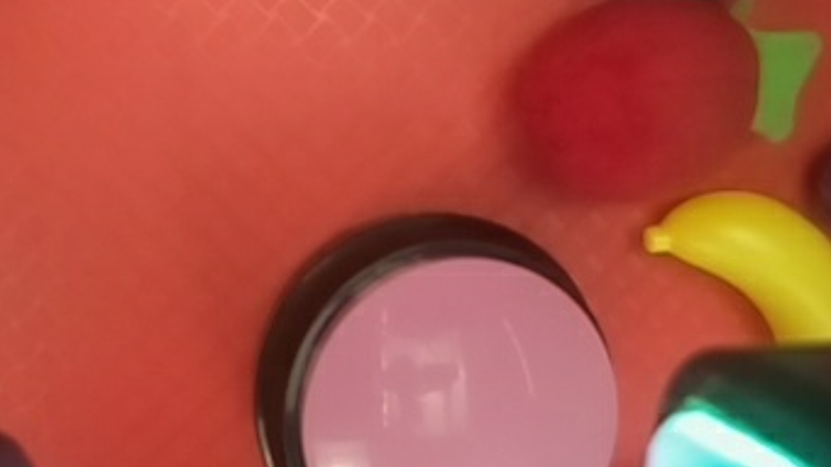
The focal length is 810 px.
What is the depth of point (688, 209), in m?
0.199
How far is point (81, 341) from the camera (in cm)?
19.8
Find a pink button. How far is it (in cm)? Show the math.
Position in the image: (450, 411)
Opposite edges: (257, 397), (617, 397)
Span in the image = 617 - 257 = 360 px
Actual span: about 8.0 cm
Distance = focal length * actual span / span in the image = 810 * 8.0 / 360 = 18.0 cm
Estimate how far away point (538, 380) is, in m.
0.175
